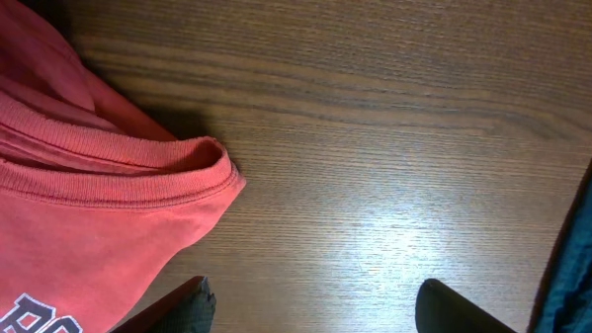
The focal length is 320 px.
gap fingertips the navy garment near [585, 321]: 30.1 centimetres
